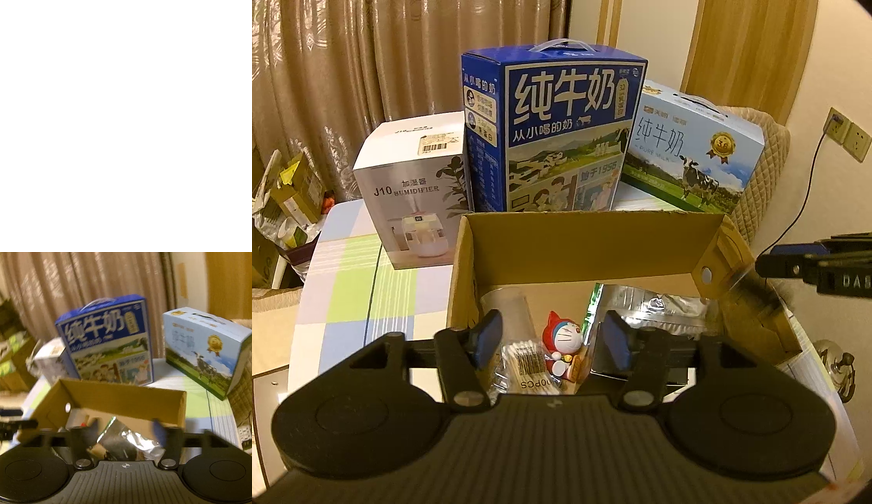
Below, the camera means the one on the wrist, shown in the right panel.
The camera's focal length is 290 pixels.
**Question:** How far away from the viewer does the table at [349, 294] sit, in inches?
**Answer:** 13.5 inches

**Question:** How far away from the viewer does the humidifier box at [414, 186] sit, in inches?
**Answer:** 11.7 inches

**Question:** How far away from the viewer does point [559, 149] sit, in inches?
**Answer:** 13.1 inches

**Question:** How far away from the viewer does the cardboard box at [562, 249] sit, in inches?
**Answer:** 13.6 inches

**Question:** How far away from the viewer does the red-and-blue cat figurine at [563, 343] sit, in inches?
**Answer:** 11.7 inches

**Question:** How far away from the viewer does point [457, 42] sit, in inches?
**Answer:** 38.6 inches

